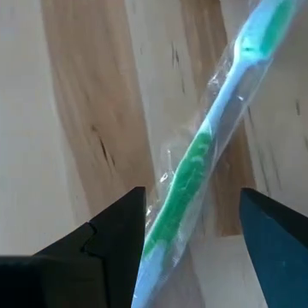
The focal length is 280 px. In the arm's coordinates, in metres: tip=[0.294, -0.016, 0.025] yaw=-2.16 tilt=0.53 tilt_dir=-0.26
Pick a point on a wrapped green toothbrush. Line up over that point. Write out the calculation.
Wrapped green toothbrush: pixel (210, 147)
Going straight down, the gripper lands at: (195, 204)
Gap right in the image: about 0.007 m
Gap up in the image: about 0.025 m
Image right, in the arm's axes = (cos(yaw), sin(yaw)) = (cos(-2.16), sin(-2.16)) = (-0.556, -0.831)
Image up, in the arm's axes = (-sin(yaw), cos(yaw)) = (0.831, -0.556)
Move = gap right * image right + gap up * image up = 0.007 * (-0.556, -0.831) + 0.025 * (0.831, -0.556) = (0.017, -0.020) m
New position = tip + move = (0.294, -0.016) + (0.017, -0.020) = (0.311, -0.036) m
Distance to move = sqrt(0.017^2 + (-0.020)^2) = 0.026 m
Lined up before moving (within 0.02 m)? 0.026 >= 0.02, so no
